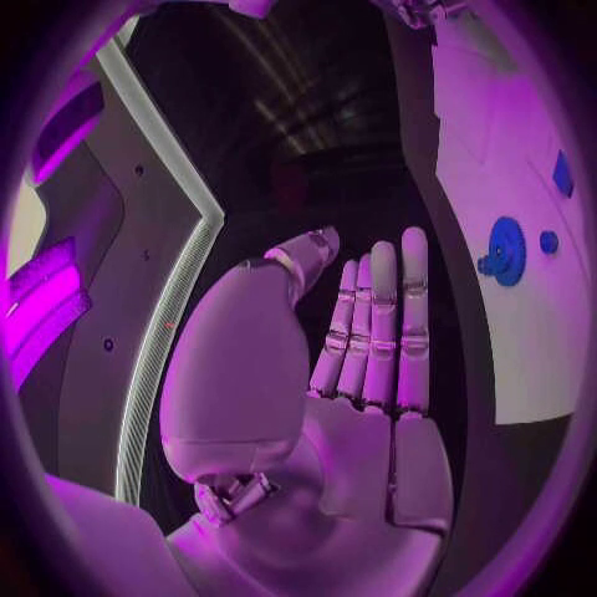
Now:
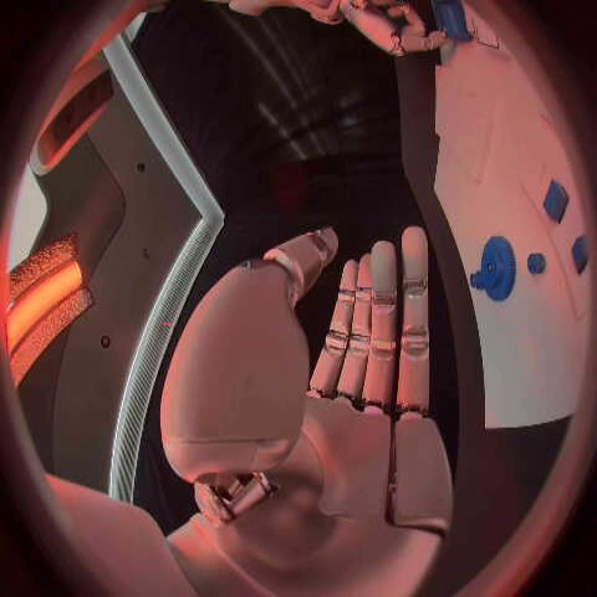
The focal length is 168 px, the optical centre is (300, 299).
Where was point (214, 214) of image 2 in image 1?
[214, 214]
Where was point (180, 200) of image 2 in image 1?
[180, 202]
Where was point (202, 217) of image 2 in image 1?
[202, 217]
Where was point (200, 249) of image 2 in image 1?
[200, 249]
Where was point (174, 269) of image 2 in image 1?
[175, 270]
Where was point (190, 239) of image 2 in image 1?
[191, 240]
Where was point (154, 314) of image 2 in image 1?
[157, 316]
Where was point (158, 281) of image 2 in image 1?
[160, 283]
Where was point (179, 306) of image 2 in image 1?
[182, 307]
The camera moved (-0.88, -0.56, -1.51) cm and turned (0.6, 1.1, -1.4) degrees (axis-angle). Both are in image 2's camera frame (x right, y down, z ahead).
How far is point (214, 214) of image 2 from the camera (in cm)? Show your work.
Match in image 1: (214, 214)
Lens distortion: too large to triangulate
Depth ≈ 162.7 cm
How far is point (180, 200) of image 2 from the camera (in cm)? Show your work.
Match in image 1: (180, 202)
Lens distortion: too large to triangulate
Depth ≈ 137.7 cm
